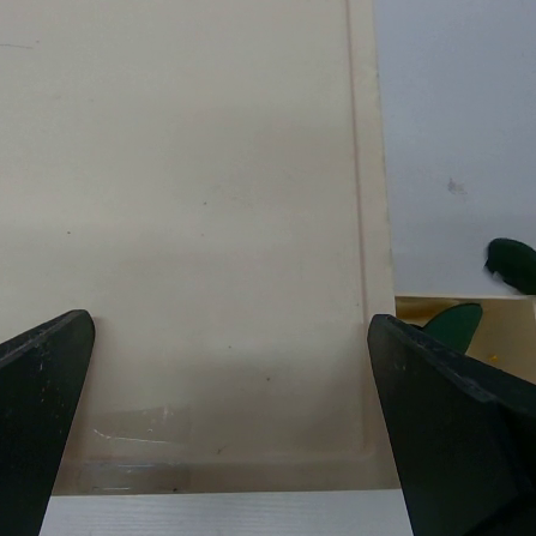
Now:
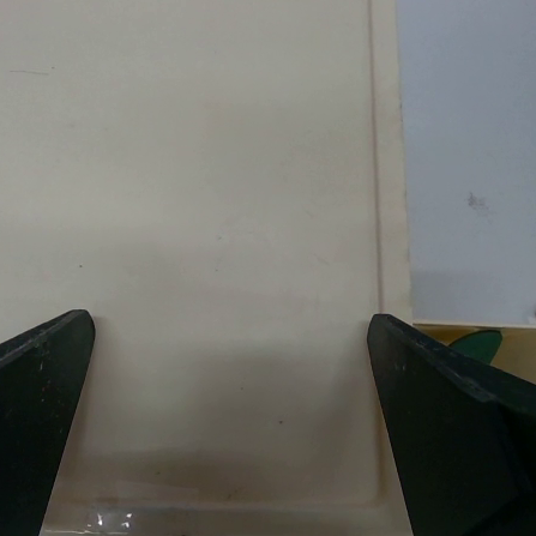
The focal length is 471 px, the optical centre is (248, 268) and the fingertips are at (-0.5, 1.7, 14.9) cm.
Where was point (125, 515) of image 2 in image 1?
[117, 470]
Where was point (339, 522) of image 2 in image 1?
[327, 471]
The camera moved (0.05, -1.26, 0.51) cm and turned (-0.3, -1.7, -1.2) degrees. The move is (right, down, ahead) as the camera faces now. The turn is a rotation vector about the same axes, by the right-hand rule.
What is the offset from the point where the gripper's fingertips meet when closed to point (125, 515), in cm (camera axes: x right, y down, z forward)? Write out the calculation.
In image 1: (117, 470)
Lens distortion: small
Without the rotation = (117, 470) rotated by (0.3, 1.7, 1.2) degrees = (128, 463)
Parallax in y = 463 - 515 = -52 px
Pixels from centre = 463 - 268 = 195 px
Depth = (focal length · move down - pixels from centre · move ahead) / parallax = (471 · (-1.26) - 195 · 0.51) / (-52) = (-593.46 - 99.45) / (-52) = -692.91 / (-52) = 13.3 cm
Right of the camera = (x - centre x) · depth / focal length = (125 - 248) · 13.3 / 471 = -3.5 cm
Down from the camera = (y - centre y) · depth / focal length = (515 - 268) · 13.3 / 471 = 7.0 cm
Offset = (right, down, depth) - fingertips = (-3.5, 7.0, 13.3) - (-0.5, 1.7, 14.9) = (-3.0, 5.3, -1.6) cm
Would closing now pinch that exact spot? no
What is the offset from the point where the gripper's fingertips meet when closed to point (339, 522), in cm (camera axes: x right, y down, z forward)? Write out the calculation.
In image 1: (327, 471)
Lens distortion: small
Without the rotation = (327, 471) rotated by (0.3, 1.7, 1.2) degrees = (337, 471)
Parallax in y = 471 - 522 = -51 px
Pixels from centre = 471 - 268 = 203 px
Depth = (focal length · move down - pixels from centre · move ahead) / parallax = (471 · (-1.26) - 203 · 0.51) / (-51) = (-593.46 - 103.53) / (-51) = -696.99 / (-51) = 13.7 cm
Right of the camera = (x - centre x) · depth / focal length = (339 - 248) · 13.7 / 471 = 2.6 cm
Down from the camera = (y - centre y) · depth / focal length = (522 - 268) · 13.7 / 471 = 7.4 cm
Offset = (right, down, depth) - fingertips = (2.6, 7.4, 13.7) - (-0.5, 1.7, 14.9) = (3.1, 5.7, -1.2) cm
Would closing now pinch that exact spot? no
